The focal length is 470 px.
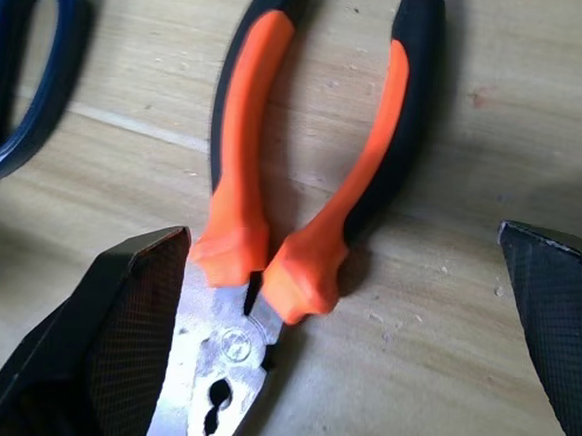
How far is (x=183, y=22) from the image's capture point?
15.9cm

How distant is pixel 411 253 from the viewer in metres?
0.128

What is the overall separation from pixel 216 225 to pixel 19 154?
93mm

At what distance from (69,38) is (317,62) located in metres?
0.096

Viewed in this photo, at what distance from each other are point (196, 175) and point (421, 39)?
81mm

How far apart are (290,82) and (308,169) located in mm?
29

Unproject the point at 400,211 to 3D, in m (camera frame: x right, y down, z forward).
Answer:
(0.031, -0.002, 0.131)

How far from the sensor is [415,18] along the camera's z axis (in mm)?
123

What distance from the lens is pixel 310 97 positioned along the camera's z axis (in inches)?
5.64

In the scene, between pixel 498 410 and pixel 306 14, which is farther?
pixel 306 14

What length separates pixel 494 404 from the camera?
12.0 cm

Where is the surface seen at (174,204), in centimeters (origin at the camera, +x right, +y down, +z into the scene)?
(-3.9, -0.5, 15.4)

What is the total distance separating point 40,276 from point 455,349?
146 mm

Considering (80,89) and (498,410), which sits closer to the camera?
(498,410)

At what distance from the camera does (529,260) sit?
3.46 inches

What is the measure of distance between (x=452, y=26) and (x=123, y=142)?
0.115 m

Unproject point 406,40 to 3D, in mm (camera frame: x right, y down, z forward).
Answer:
(32, -49, 124)

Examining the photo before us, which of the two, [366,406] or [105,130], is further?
[105,130]

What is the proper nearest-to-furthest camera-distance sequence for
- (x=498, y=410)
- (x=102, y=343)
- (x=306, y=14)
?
(x=102, y=343), (x=498, y=410), (x=306, y=14)

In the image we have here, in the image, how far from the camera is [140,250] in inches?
3.12

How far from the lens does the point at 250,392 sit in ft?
0.434

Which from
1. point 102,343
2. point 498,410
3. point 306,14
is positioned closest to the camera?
point 102,343

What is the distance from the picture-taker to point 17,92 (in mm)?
185
